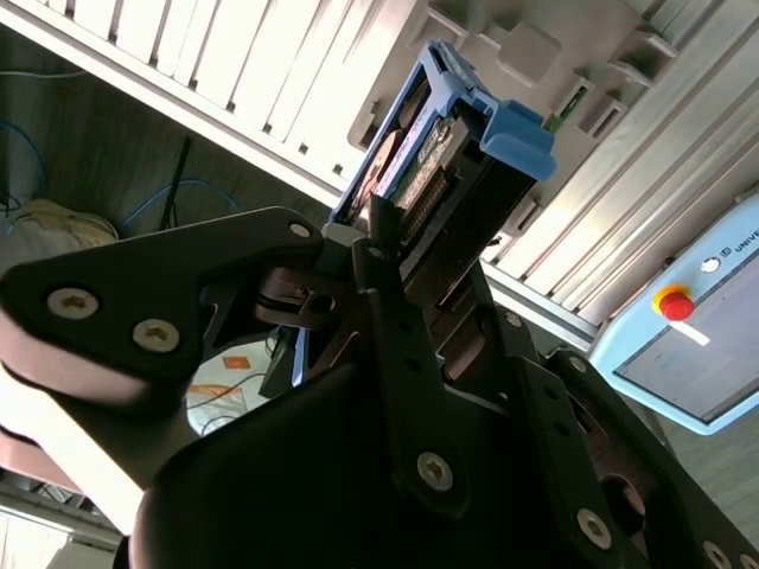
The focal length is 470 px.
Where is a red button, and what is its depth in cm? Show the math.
Location: (676, 305)
Edge pixels: (665, 296), (687, 317)
Apparent size = sqrt((687 - 665)^2 + (317 - 296)^2) = 30 px
Actual size: about 3.0 cm
Depth = focal length * actual size / apparent size = 470 * 3.0 / 30 = 47.0 cm
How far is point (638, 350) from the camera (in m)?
0.52
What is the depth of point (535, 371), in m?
0.10
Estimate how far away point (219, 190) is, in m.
1.36
